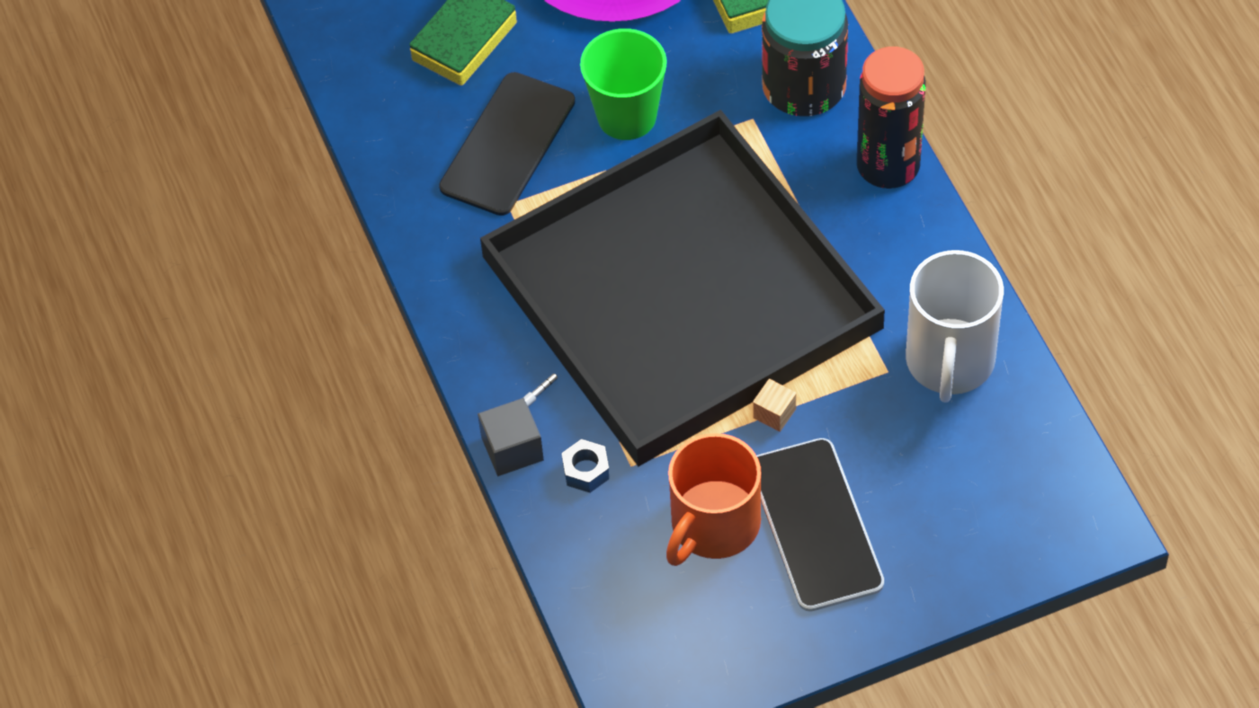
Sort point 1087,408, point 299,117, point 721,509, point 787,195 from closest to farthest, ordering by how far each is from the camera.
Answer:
point 721,509
point 787,195
point 1087,408
point 299,117

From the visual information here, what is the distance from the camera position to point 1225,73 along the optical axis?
397.5cm

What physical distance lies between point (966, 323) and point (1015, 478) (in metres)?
0.165

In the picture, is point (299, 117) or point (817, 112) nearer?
point (817, 112)

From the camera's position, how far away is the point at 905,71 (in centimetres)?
281.6

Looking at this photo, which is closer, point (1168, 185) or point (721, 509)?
point (721, 509)

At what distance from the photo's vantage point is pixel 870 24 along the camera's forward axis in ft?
13.251

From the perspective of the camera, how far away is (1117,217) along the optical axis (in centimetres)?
386.1

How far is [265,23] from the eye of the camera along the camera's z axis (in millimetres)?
4079

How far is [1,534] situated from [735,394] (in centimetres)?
124.4

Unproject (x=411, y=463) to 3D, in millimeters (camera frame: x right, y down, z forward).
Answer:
(-260, 130, 3712)

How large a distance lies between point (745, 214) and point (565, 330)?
21.0 cm

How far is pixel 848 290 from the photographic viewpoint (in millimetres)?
2863

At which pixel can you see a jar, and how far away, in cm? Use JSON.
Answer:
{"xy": [804, 55], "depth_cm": 289.6}

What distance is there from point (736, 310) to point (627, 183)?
17.7 cm

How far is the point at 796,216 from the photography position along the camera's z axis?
2.889 m

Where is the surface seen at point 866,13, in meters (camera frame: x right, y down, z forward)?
(0.309, -0.445, 4.050)

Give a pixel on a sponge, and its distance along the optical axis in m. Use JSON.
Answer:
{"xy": [462, 37], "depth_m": 3.014}

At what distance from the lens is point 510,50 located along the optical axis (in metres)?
3.036
